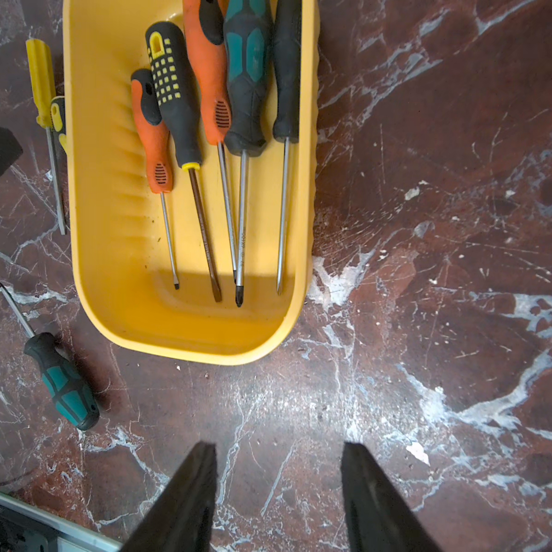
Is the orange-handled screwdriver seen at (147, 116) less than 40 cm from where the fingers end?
Yes.
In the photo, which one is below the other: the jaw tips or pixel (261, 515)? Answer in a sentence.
In the photo, pixel (261, 515) is below the jaw tips.
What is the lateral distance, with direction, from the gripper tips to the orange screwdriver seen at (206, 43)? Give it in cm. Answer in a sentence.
With respect to the gripper tips, the lateral displacement of the orange screwdriver seen at (206, 43) is 4.8 cm to the left.
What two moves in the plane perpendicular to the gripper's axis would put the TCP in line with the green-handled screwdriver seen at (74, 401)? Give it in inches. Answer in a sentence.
Aligning the claw with the green-handled screwdriver seen at (74, 401) in the tool frame takes 7.4 in to the left and 5.3 in down.
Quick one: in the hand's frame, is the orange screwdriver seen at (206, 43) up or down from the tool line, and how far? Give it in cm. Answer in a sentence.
The gripper's vertical error to the orange screwdriver seen at (206, 43), expressed in its own frame, is 12.5 cm up.
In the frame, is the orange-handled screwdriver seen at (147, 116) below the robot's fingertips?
No.
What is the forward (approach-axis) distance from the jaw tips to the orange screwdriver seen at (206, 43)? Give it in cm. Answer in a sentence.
Only counting the approach direction, the orange screwdriver seen at (206, 43) is forward of the fingertip plane by 18.3 cm.
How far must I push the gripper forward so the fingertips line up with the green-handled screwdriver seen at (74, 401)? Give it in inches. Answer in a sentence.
The green-handled screwdriver seen at (74, 401) lies ahead of the gripper tips, along the gripper axis, by 5.6 in.
